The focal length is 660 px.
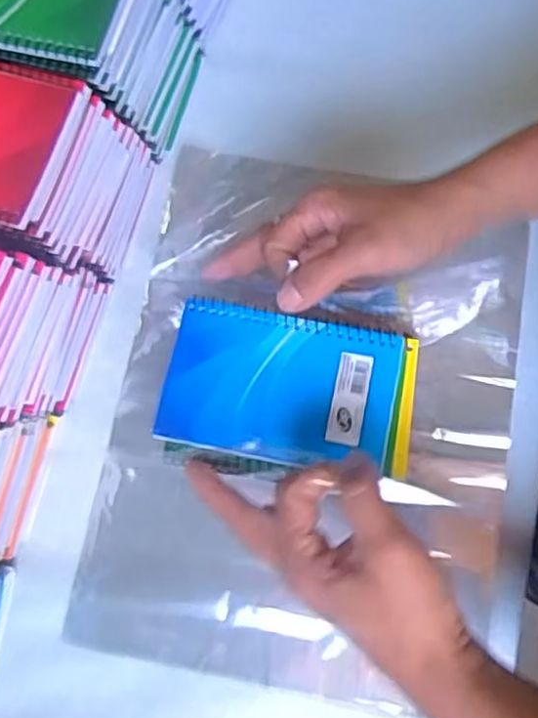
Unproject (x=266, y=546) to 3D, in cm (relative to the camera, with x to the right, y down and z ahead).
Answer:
(0.0, 9.2, 35.3)

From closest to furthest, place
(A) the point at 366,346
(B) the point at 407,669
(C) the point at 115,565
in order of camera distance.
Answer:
(B) the point at 407,669 < (A) the point at 366,346 < (C) the point at 115,565

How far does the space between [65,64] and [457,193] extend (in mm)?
229

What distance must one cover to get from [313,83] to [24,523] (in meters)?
0.36

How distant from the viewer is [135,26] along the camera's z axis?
1.299 ft

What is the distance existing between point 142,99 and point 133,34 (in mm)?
42

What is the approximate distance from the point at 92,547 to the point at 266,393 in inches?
6.05

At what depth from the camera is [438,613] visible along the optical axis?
0.998ft

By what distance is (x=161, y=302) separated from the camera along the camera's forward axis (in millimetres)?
463

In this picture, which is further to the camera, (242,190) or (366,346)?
(242,190)

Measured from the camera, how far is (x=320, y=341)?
388 mm

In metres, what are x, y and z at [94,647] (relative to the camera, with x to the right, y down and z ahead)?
(-0.102, 0.169, 0.445)

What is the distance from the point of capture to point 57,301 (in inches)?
15.80

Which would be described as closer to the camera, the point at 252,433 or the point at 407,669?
the point at 407,669

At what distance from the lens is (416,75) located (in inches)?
18.21

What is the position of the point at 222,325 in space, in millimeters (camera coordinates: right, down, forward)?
(-26, -21, 397)

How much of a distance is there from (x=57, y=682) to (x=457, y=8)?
53.5cm

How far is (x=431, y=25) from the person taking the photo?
46.8 centimetres

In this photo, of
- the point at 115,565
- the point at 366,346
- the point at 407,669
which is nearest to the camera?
the point at 407,669

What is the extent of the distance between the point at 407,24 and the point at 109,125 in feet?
0.81

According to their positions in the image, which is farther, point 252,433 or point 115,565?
point 115,565

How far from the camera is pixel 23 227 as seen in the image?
35.7cm

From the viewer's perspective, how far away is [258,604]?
436 millimetres
